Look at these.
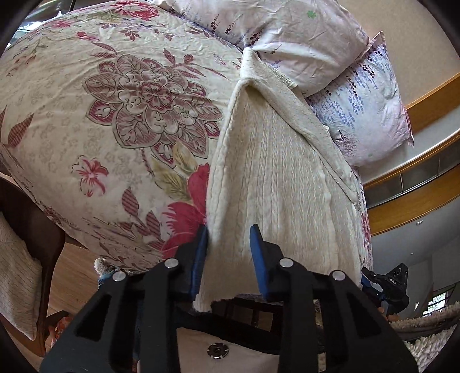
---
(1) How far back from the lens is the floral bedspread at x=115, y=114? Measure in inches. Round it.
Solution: Somewhere near 4 inches.
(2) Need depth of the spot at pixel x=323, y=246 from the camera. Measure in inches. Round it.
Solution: 8 inches from the camera.
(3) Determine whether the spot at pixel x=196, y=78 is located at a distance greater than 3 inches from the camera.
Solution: Yes
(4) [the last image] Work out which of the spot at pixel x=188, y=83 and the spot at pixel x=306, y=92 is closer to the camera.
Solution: Closer: the spot at pixel x=188, y=83
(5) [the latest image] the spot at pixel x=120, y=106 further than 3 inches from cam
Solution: Yes
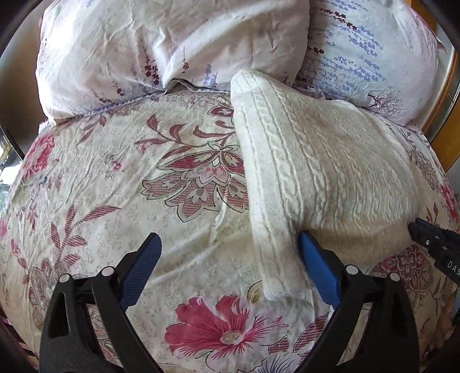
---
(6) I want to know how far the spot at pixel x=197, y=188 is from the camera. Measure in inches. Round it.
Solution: Depth: 6 inches.
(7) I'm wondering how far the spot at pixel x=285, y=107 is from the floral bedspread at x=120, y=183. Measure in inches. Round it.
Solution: Looks like 7 inches.
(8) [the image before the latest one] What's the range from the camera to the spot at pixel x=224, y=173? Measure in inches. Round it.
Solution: It's 6 inches away.
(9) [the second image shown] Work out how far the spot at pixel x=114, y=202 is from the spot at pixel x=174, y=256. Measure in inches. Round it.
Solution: Roughly 3 inches in a straight line.
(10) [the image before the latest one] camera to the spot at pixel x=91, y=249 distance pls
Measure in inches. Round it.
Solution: I'd say 4 inches.
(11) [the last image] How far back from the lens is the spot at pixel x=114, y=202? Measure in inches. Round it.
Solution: That's 5 inches.
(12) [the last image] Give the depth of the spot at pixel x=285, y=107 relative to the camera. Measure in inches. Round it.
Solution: Approximately 5 inches.
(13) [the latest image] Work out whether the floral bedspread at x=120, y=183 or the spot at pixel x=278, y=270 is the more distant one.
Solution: Looks like the floral bedspread at x=120, y=183.
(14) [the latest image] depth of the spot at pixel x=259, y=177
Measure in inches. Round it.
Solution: I'd say 4 inches.
